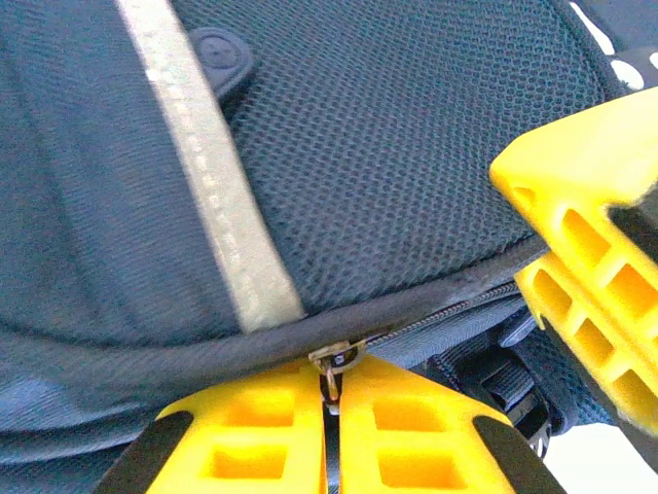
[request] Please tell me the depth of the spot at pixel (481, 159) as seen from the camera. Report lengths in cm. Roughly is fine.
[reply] Roughly 9 centimetres from the viewpoint.
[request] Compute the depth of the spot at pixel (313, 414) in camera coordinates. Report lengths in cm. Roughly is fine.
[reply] 6 centimetres from the camera.
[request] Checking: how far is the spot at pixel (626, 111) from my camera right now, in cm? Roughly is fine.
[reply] The camera is 7 centimetres from the spot at pixel (626, 111).
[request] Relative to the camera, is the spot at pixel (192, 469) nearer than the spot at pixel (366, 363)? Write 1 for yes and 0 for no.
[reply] 1
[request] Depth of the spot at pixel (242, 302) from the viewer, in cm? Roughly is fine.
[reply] Its depth is about 7 centimetres.
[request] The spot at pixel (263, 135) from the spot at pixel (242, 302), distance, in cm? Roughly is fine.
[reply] Close to 4 centimetres.
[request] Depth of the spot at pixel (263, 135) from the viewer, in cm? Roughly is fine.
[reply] It's about 9 centimetres away.
